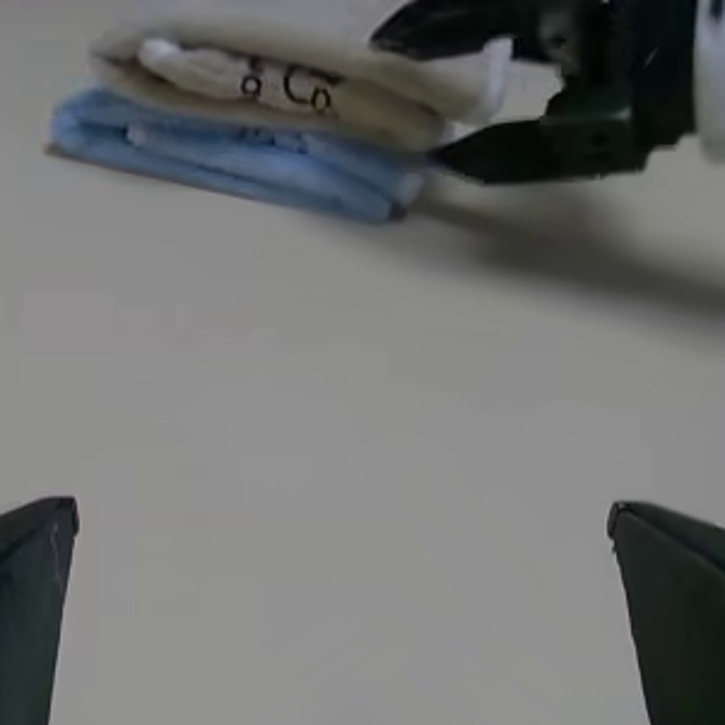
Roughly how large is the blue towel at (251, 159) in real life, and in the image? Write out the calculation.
Actual size ≈ 19.9 cm
Endpoints: (54, 118), (415, 193)
Size in the image = √((415 - 54)² + (193 - 118)²) = 369 px
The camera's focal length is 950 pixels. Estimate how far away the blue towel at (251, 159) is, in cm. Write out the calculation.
Depth = focal length · actual size / size in the image = 950 · 19.9 / 369 = 51.2 cm
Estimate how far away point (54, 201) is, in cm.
48.5
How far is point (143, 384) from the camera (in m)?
0.348
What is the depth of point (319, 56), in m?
0.445
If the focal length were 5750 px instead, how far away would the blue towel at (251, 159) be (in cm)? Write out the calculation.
Depth = focal length · actual size / size in the image = 5750 · 19.9 / 369 = 310.1 cm
